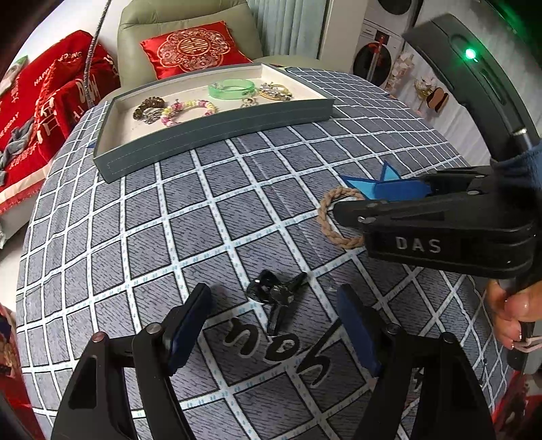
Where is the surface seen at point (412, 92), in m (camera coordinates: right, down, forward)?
(1.400, -1.407, 1.406)

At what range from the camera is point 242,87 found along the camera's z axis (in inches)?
11.53

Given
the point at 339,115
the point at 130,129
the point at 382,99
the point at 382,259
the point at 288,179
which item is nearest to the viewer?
the point at 382,259

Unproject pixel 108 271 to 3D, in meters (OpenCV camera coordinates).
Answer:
(-0.123, 0.030, 0.119)

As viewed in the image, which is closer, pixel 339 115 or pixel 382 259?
pixel 382 259

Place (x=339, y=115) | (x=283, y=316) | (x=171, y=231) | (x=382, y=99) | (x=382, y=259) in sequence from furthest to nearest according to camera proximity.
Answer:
(x=382, y=99)
(x=339, y=115)
(x=171, y=231)
(x=283, y=316)
(x=382, y=259)

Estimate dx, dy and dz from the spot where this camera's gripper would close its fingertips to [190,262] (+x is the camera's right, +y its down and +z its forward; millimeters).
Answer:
(-55, -14, 1)

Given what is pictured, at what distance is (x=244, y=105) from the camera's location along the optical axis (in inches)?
9.75

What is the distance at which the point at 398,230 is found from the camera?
0.074 m

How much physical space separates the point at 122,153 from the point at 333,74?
54.5 centimetres

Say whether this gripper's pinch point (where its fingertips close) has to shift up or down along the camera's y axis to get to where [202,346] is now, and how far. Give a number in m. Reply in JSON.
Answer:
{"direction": "down", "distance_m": 0.032}

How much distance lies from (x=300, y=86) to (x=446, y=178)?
261mm

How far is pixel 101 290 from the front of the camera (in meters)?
0.111

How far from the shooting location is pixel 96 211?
5.69 inches

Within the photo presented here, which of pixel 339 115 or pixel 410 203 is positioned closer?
pixel 410 203

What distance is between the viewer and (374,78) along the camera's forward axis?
1311mm

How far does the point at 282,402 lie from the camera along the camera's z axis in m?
0.090

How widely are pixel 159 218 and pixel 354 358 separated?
17.2 centimetres

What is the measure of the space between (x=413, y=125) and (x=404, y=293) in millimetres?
376

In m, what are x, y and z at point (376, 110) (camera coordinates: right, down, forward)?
(0.198, -0.233, 0.318)

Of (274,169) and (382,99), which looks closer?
(274,169)

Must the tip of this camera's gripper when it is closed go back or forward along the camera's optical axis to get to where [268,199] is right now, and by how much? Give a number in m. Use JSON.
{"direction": "forward", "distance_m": 0.035}

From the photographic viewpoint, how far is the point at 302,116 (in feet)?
0.749

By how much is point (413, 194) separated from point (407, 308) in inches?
3.58

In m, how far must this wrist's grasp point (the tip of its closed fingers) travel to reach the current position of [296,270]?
0.019

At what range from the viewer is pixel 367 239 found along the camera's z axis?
0.090m

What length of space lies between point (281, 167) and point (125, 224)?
0.148 metres
